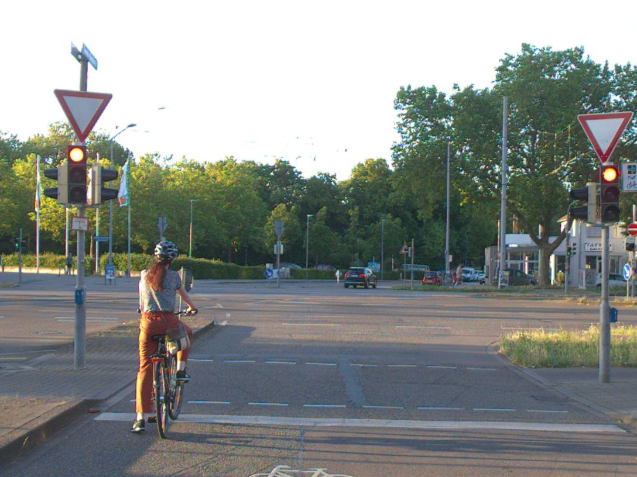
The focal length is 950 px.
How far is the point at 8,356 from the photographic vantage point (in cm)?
1628

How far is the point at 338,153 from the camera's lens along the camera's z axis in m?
38.6

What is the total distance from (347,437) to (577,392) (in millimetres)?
5363

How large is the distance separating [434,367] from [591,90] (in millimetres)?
56376

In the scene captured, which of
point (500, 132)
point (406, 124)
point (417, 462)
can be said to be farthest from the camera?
point (406, 124)

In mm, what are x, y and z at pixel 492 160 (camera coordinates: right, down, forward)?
(11902, -5102, 64347)

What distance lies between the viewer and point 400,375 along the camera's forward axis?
47.1 feet

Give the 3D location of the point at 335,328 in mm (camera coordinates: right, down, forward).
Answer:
(424, 2167, 23736)

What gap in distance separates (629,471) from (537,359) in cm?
892

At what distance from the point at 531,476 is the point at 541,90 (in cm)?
5978

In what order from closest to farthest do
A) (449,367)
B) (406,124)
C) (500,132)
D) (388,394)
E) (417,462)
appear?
(417,462) < (388,394) < (449,367) < (500,132) < (406,124)

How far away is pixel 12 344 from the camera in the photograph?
61.3ft

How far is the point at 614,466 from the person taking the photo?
7.81 metres

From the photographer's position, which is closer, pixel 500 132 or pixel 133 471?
pixel 133 471

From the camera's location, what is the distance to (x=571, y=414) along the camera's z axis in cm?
1087

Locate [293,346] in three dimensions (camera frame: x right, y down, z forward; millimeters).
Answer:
(-500, 2040, 18692)

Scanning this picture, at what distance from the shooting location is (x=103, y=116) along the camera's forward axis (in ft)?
53.5

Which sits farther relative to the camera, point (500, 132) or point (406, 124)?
point (406, 124)

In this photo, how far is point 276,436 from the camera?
895 cm

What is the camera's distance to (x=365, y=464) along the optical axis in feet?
25.6

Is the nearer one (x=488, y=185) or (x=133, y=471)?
(x=133, y=471)

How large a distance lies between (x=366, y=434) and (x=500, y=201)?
6295 centimetres

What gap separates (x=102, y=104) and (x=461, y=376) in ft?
21.9
